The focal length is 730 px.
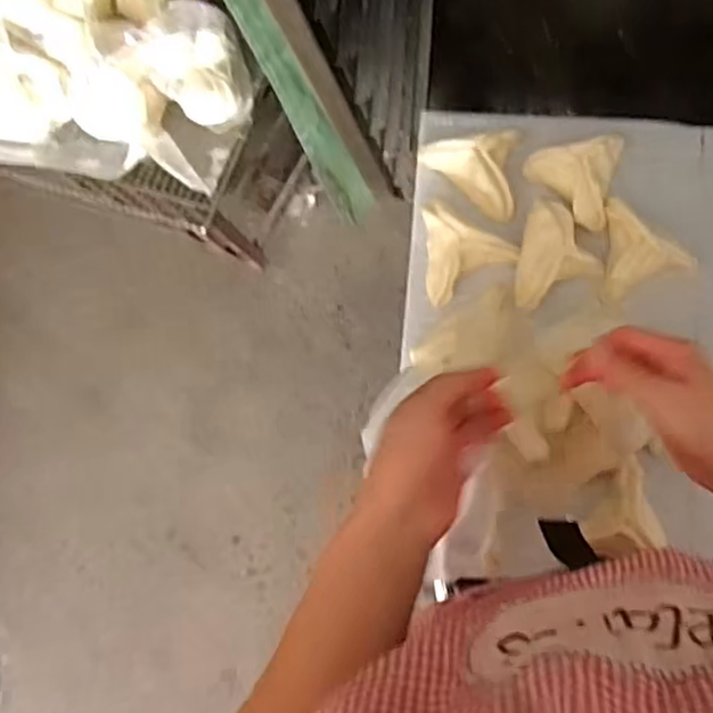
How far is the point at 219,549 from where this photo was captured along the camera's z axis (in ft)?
4.79

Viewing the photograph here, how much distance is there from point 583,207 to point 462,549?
0.39 m

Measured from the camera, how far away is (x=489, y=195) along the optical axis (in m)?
0.75

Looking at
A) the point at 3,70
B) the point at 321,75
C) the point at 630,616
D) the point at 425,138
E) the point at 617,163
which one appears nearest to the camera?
the point at 630,616

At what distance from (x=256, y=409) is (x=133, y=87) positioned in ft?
2.00

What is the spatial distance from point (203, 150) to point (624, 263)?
0.73 meters

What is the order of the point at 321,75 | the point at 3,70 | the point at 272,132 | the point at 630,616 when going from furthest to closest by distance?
the point at 272,132 → the point at 3,70 → the point at 321,75 → the point at 630,616

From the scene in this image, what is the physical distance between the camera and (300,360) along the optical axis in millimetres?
1491

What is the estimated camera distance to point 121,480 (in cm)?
152.4

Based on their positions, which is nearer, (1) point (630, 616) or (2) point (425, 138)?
(1) point (630, 616)

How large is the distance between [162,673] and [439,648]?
130.9 cm

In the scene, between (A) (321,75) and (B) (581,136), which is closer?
(B) (581,136)

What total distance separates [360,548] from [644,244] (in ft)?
1.54

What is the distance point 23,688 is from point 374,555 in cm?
133.3

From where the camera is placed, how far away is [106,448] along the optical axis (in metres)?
1.56

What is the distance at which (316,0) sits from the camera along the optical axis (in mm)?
886

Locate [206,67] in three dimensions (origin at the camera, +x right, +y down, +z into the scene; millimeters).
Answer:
(-182, -389, 1053)

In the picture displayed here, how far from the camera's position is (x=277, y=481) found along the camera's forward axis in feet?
4.79

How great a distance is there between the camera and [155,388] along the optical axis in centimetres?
154.1

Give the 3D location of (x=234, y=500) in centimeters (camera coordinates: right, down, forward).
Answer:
(-20.4, 27.0, 145.9)

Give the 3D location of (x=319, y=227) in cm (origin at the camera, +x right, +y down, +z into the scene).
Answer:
(-5.3, -26.1, 152.3)

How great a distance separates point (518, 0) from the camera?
1.45 metres

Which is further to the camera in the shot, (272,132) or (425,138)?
(272,132)
